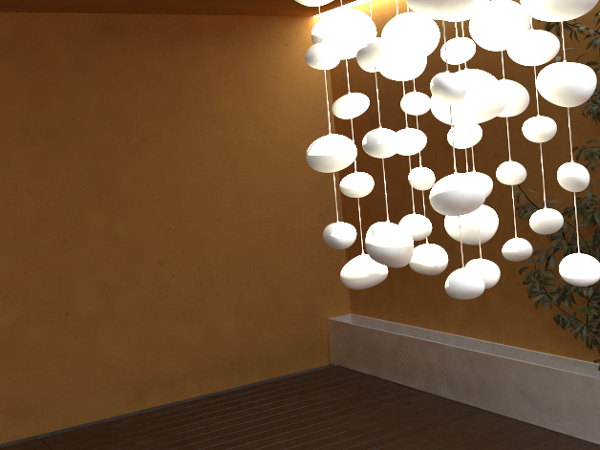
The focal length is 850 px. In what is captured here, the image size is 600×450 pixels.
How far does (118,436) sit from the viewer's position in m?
5.91

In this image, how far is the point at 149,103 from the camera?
6497 millimetres

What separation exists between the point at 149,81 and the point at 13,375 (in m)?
2.36

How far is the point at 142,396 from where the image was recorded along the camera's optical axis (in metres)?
6.53

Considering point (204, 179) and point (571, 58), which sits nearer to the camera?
point (571, 58)

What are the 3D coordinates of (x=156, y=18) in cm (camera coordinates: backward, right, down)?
(-650, -111, -159)

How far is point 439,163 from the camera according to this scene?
20.3 ft

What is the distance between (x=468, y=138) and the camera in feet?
6.40

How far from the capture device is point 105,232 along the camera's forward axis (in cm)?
635

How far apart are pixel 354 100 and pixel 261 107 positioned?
16.5ft

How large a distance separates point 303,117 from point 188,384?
239cm

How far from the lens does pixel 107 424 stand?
244 inches

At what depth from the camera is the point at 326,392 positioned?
6487mm

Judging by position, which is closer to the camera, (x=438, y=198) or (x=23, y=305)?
(x=438, y=198)

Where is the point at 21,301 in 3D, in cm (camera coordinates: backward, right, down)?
(-606, -197, 54)

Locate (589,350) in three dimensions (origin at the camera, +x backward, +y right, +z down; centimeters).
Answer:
(-518, 177, 77)

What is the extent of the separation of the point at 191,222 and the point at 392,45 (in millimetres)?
4969

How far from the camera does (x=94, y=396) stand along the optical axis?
20.8 feet

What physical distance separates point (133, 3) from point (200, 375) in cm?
290

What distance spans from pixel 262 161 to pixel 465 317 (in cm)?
211

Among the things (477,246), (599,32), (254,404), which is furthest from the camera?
(254,404)

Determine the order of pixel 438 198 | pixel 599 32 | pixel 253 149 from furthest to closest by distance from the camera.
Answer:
pixel 253 149, pixel 599 32, pixel 438 198

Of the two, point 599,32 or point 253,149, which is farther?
point 253,149
